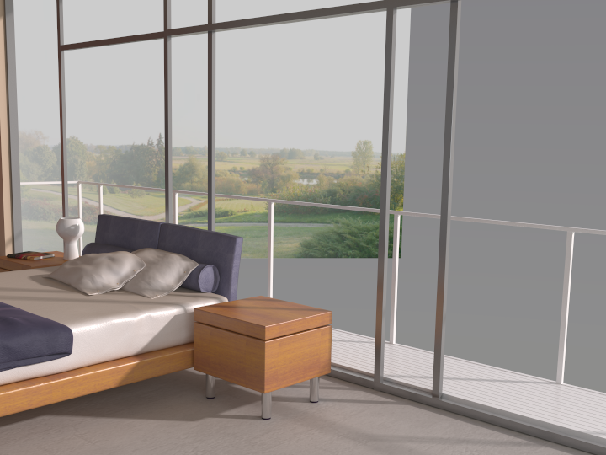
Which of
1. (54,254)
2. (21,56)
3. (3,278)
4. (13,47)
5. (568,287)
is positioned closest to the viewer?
(568,287)

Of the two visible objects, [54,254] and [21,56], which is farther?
[21,56]

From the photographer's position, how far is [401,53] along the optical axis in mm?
25266

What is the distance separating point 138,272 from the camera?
5028 millimetres

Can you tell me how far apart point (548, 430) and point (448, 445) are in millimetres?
563

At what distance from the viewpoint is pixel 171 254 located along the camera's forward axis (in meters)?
5.12

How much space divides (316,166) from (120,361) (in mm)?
21315

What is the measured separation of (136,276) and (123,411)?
39.2 inches

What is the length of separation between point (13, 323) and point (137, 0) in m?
21.9

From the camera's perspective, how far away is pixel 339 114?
82.8ft

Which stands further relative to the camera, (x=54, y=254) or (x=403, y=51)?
(x=403, y=51)

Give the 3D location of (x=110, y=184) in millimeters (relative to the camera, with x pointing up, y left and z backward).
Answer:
(453, 2060, -8089)

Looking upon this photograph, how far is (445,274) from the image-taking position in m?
4.39

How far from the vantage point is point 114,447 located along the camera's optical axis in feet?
12.5

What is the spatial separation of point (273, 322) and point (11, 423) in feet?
5.06

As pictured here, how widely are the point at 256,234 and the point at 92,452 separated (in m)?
21.6

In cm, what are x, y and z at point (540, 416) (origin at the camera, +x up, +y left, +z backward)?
(-106, -134, -413)

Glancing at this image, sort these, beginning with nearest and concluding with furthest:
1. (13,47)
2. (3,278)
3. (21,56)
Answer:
(3,278) < (13,47) < (21,56)

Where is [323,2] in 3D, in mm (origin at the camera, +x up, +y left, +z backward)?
(7343, -684, -24769)

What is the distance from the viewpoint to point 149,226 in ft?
18.4

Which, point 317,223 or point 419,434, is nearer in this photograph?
point 419,434

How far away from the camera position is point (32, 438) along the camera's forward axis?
3.92 m

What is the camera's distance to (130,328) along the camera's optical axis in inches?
170
